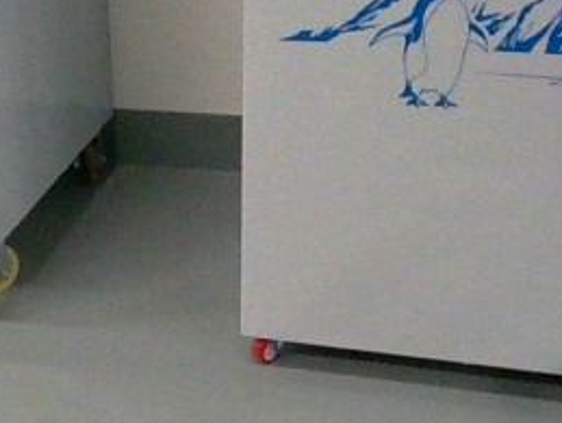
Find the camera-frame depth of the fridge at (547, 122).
roughly 79.0 cm
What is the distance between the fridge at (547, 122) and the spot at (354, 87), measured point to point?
roughly 17.3 cm
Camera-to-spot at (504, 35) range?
roughly 76.8 cm
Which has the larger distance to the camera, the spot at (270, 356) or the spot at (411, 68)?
the spot at (270, 356)
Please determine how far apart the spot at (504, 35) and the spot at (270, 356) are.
roughly 40.8 cm
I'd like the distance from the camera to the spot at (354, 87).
roughly 80.5 cm
